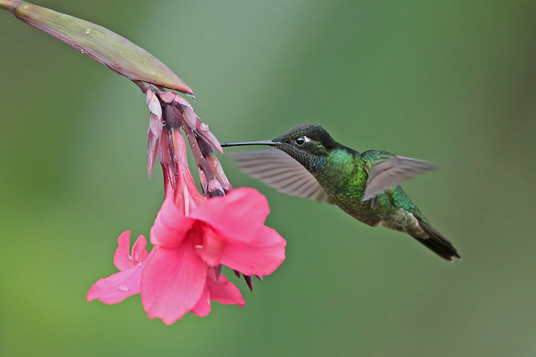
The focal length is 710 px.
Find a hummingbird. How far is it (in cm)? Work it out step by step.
Pixel: (344, 180)
Edge pixels: (222, 143), (459, 255)
Apparent span = √((459 − 222)² + (255 − 143)²) = 262 px
Physical span ≈ 12.3 cm
Distance = focal length × physical span ÷ apparent span = 710 × 12.3 ÷ 262 = 33.3 cm
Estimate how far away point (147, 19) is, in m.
0.472
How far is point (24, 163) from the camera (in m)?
0.447
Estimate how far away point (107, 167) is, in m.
0.469
